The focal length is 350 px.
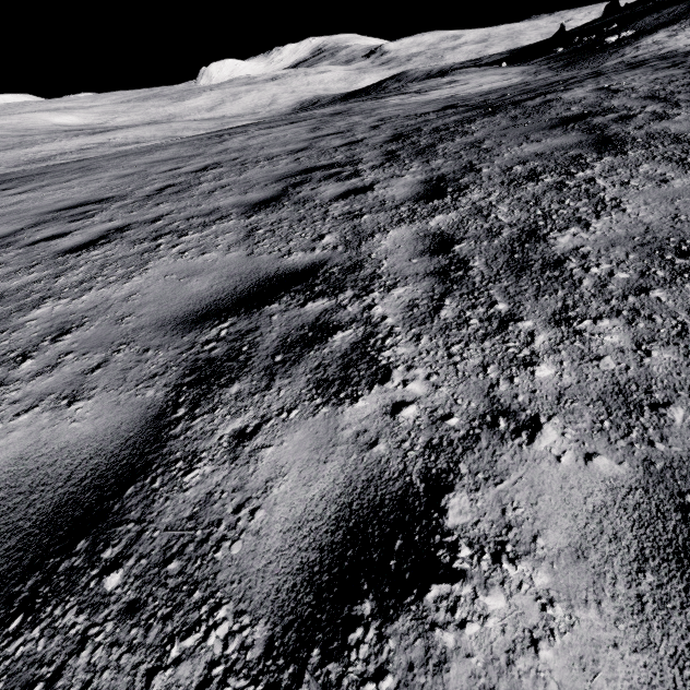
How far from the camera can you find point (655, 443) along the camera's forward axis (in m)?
1.25

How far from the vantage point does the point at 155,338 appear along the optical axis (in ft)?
7.51

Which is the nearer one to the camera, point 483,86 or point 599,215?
point 599,215

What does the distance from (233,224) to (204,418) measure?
2956 mm

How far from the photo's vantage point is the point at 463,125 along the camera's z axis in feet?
22.5

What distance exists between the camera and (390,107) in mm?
14335

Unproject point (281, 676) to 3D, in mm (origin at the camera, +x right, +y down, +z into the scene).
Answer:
(-166, 862, 913)

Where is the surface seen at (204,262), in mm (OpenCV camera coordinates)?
(-1278, -754, 3194)

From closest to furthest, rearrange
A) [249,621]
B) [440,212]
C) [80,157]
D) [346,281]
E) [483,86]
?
1. [249,621]
2. [346,281]
3. [440,212]
4. [483,86]
5. [80,157]

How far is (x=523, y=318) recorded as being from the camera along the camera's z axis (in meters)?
1.90

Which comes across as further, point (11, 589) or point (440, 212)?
point (440, 212)

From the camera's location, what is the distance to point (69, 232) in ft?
15.9

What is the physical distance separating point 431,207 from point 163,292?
2.57 metres

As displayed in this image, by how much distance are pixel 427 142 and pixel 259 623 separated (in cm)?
703

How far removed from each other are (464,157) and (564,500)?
4880 mm

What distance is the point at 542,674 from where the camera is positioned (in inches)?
33.3

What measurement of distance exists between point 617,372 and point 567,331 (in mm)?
323

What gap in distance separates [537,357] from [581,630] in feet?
3.49

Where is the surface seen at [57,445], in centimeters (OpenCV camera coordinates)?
(-137, 48, 167)

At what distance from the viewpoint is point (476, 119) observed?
23.1 feet

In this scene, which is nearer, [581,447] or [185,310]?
[581,447]

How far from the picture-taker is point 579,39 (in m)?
31.6

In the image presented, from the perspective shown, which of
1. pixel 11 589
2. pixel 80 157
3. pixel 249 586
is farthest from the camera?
pixel 80 157
